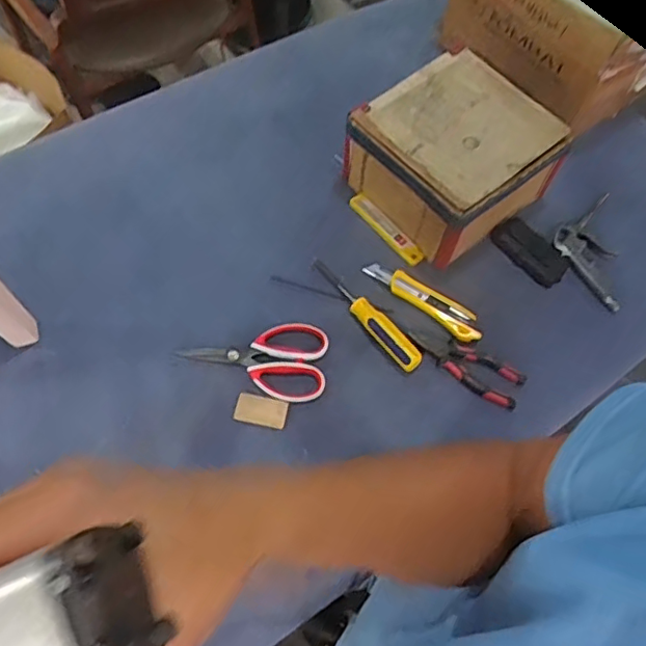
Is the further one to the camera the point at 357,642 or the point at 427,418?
the point at 427,418

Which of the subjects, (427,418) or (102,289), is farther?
(102,289)

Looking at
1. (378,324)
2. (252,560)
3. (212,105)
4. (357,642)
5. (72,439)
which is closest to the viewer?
(252,560)

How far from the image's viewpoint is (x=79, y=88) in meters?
1.542

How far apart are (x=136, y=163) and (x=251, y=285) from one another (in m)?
0.257

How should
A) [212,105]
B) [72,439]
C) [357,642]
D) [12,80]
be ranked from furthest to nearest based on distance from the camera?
[12,80]
[212,105]
[72,439]
[357,642]

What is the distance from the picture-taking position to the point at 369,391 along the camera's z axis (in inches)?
28.80

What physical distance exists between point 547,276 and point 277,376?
39.7cm

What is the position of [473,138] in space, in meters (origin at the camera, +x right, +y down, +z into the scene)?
(0.195, -0.239, 0.780)

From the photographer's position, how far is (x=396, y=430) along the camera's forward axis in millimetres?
714

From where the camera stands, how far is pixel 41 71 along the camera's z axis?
144.2 centimetres

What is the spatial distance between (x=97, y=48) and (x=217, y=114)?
74.4cm

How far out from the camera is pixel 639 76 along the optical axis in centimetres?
80.9

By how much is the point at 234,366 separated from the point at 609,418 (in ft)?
1.669

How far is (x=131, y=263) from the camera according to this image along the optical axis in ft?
2.746

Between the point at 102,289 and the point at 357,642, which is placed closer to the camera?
the point at 357,642

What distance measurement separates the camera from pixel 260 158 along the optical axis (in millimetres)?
899

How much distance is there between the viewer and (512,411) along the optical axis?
0.749 metres

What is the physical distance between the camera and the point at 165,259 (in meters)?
0.832

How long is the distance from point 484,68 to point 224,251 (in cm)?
44.8

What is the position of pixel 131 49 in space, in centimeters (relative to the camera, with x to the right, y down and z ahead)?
(-50.3, -71.9, 158.0)

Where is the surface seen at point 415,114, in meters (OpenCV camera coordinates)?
(0.125, -0.280, 0.809)

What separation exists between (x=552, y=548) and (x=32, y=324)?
67.2 cm
